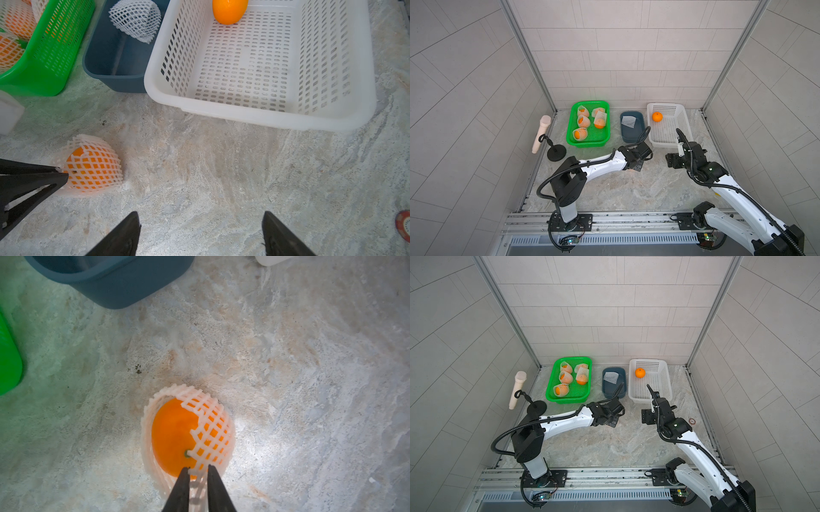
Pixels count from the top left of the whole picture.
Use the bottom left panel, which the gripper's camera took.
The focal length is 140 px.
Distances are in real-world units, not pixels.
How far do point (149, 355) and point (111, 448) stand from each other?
114mm

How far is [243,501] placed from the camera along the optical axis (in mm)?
168

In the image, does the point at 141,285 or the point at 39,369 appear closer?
the point at 141,285

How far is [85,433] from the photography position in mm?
175

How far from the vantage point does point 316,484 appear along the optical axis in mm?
164

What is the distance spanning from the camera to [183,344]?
0.551 feet

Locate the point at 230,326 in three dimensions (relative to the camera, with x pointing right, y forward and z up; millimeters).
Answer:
(35, 165, 67)

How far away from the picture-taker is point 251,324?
0.16 metres

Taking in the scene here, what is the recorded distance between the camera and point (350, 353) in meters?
0.16

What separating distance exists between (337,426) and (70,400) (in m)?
0.31

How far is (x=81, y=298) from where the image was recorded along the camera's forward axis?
17.1 cm

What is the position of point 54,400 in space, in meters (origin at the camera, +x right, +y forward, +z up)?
(-0.180, 0.176, -0.014)

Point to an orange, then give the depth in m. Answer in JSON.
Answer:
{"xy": [173, 433], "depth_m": 0.113}

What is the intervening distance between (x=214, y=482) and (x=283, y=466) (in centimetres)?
13.2

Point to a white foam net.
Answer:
[210, 424]

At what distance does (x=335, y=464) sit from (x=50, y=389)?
348 millimetres

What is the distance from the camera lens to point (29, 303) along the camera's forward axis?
17.4cm
